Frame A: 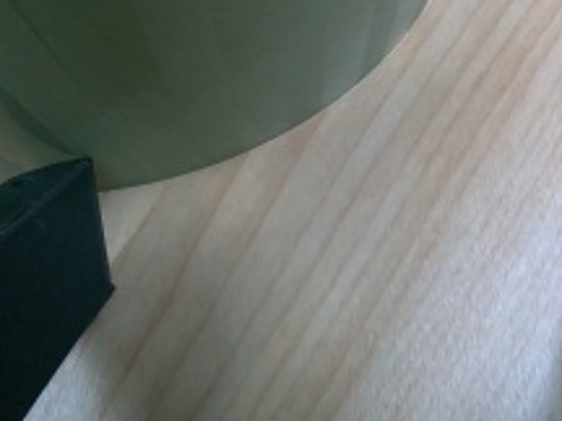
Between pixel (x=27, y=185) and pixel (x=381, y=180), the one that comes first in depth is pixel (x=27, y=185).
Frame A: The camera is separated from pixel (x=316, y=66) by 93 mm.
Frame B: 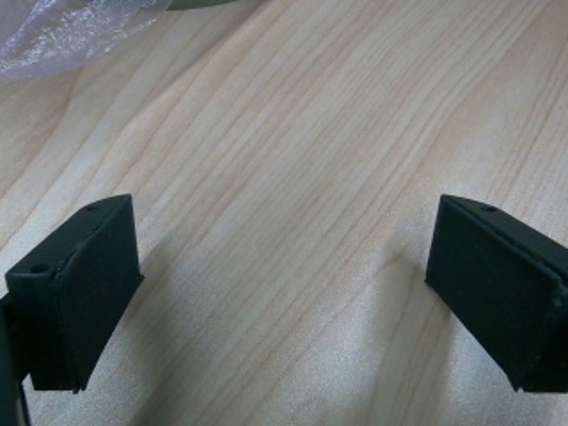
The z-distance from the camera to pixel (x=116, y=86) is 128 mm.
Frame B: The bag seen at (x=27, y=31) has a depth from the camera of 135 mm.
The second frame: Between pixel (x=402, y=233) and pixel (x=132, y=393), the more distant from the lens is pixel (x=402, y=233).
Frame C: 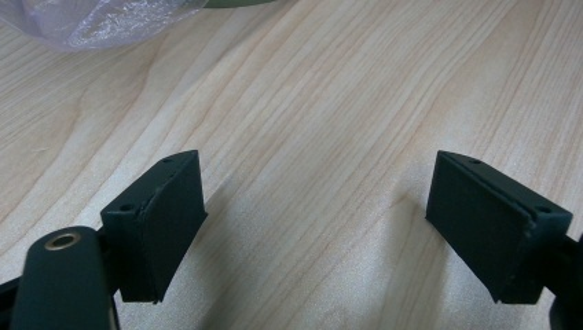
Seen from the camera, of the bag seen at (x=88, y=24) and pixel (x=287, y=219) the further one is the bag seen at (x=88, y=24).
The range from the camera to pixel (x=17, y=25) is 139 mm.
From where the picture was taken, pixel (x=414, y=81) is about 130 mm away.
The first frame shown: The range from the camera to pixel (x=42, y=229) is 73 mm.
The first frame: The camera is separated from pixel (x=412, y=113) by 108 mm.
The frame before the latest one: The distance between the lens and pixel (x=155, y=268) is 102 mm.
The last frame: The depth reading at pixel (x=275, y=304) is 91 mm.
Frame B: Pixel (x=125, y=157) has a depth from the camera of 116 mm.
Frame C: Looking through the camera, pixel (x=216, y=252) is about 98 mm away.
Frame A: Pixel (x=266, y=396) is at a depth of 93 mm.
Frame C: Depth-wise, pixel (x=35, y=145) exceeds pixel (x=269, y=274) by 20 mm.
